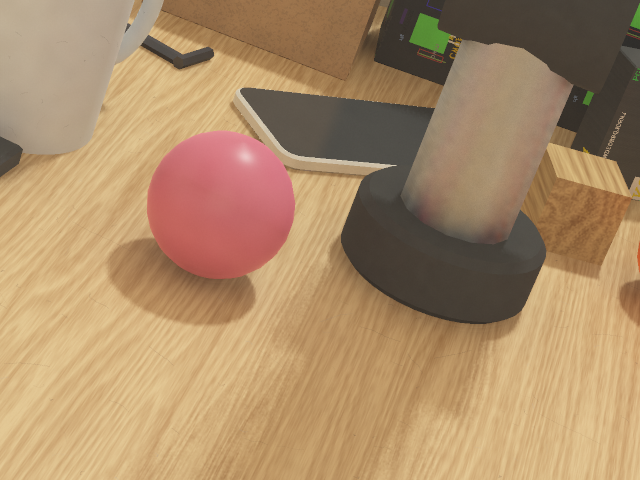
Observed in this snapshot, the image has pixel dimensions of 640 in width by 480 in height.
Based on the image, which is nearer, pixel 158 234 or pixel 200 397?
pixel 200 397

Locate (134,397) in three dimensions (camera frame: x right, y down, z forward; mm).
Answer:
(-75, 63, 804)

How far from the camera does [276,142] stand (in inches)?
41.06

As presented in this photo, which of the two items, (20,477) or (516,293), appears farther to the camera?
(516,293)

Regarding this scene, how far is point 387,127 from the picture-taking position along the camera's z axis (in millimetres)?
1107

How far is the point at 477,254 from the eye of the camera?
0.94 m

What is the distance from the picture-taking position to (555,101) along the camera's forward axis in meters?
0.92

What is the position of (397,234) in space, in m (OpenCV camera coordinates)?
(0.036, -0.003, 0.938)

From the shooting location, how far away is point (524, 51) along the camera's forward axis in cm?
90.4

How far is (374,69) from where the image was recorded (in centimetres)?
119.9

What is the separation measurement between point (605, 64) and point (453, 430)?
0.18 metres

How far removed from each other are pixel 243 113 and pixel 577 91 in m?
0.24

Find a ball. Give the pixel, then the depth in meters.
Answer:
(220, 204), 0.868 meters

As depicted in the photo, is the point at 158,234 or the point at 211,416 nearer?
the point at 211,416

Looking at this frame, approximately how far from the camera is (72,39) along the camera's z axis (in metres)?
0.93

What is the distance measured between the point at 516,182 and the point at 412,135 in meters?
0.18

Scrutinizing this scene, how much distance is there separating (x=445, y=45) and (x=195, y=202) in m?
0.37

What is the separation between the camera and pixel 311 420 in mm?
833
